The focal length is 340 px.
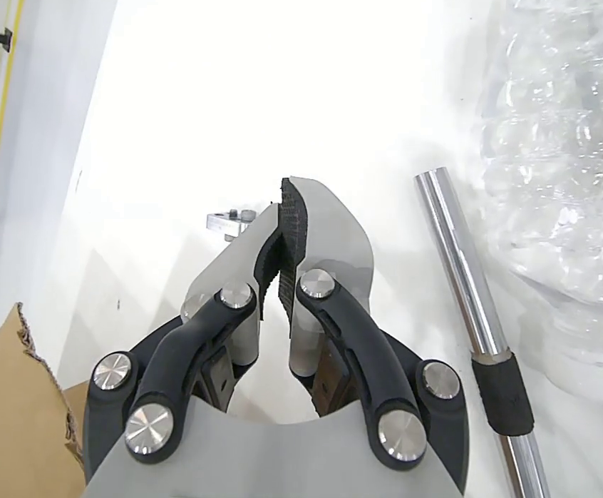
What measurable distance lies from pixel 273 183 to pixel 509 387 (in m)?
0.167

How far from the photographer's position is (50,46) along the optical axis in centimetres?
159.8

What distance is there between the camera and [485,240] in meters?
0.160

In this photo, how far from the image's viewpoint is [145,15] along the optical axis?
0.268 m

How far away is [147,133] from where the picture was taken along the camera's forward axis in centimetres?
28.7

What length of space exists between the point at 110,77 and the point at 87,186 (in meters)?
0.121

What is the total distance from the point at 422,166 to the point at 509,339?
9.1cm

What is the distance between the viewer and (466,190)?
16.1 cm

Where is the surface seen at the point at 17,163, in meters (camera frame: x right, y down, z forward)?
(-1.789, -0.519, 1.966)

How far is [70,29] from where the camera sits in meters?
1.468

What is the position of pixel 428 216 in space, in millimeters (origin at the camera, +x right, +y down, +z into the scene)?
(60, -15, 167)

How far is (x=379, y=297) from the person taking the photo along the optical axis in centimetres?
19.9

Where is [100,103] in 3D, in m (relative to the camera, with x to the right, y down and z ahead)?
(-0.209, -0.146, 0.322)

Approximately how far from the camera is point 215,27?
0.753 ft

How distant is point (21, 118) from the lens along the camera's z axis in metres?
1.870

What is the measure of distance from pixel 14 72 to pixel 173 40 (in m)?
2.540

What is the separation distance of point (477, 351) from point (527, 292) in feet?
0.114
